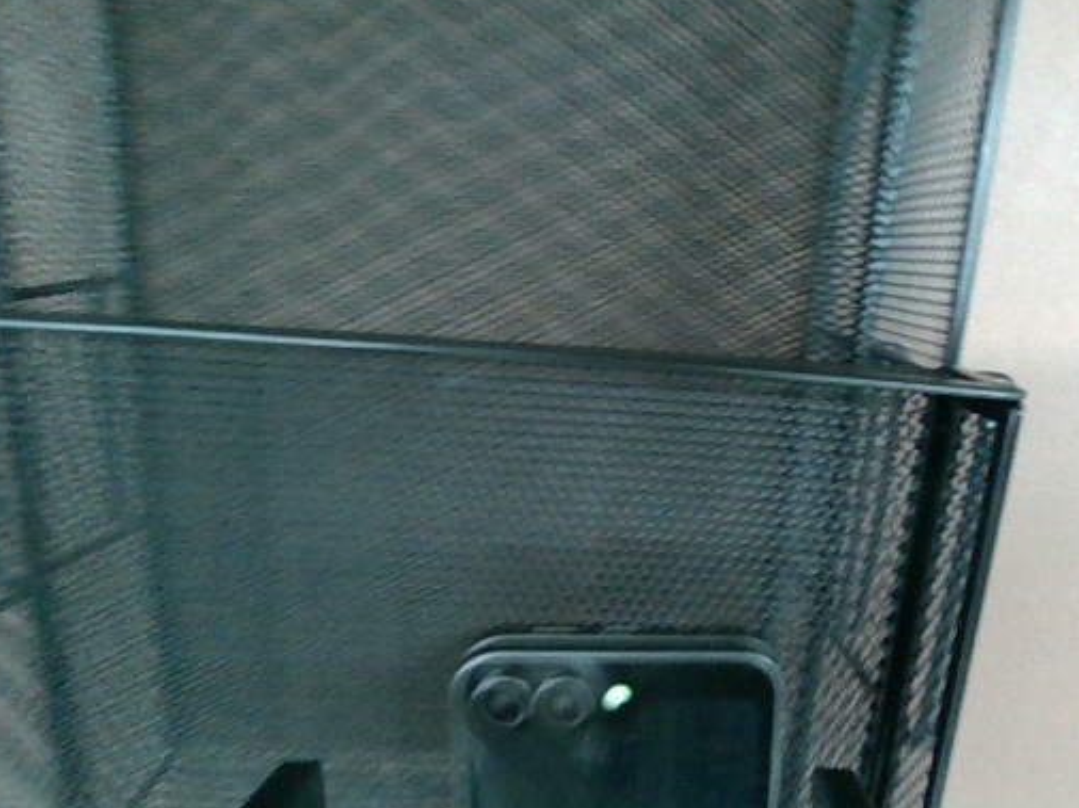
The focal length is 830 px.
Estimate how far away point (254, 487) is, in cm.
29.7
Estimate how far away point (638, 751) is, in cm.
18.4
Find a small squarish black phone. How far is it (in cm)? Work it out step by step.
Pixel: (621, 796)
Edges: (455, 796), (775, 796)
Size in pixels = 775 - 455 = 320 px
Physical size ≈ 7.3 cm
Depth = focal length * physical size / size in pixels = 830 * 7.3 / 320 = 18.9 cm
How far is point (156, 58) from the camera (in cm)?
26.3
